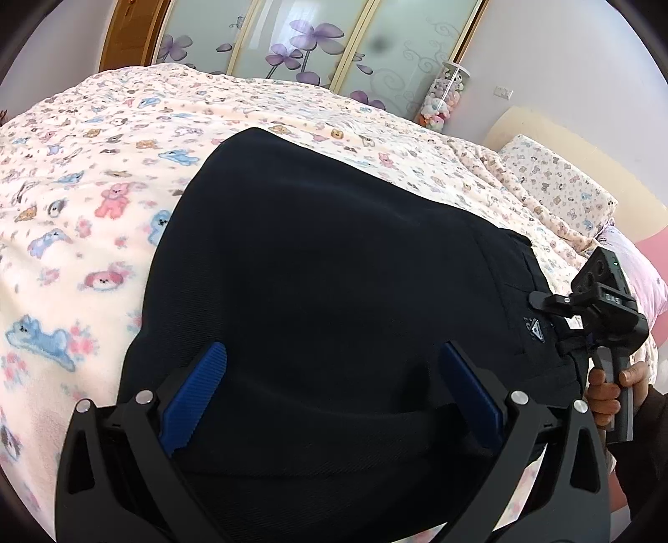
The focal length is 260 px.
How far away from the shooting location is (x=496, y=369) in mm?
127

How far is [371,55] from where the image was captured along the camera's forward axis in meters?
1.480

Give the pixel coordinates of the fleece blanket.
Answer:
(84, 208)

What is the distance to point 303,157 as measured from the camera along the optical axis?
184 mm

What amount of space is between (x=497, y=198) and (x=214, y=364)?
0.801 meters

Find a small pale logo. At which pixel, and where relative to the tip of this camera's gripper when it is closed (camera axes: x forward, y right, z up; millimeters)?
(535,328), offset (26, 164, -10)

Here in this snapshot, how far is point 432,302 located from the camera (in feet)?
0.467

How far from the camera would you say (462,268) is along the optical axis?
0.166 m

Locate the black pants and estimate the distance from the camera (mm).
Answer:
(334, 292), 128 mm

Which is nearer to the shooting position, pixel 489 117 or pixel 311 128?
pixel 311 128

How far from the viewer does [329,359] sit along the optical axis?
11.1 centimetres

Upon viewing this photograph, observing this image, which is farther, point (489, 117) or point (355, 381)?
point (489, 117)

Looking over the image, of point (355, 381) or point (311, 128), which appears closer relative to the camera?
point (355, 381)

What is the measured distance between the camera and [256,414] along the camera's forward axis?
85 mm

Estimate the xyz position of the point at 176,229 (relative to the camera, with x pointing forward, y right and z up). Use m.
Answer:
(0.119, -0.085, 0.023)

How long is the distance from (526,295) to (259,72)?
2.154 meters

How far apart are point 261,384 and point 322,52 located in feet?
7.183

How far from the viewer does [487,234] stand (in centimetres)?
20.2

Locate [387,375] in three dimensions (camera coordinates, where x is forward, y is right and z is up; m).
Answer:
(0.112, 0.025, -0.048)

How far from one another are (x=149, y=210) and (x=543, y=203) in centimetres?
117.7
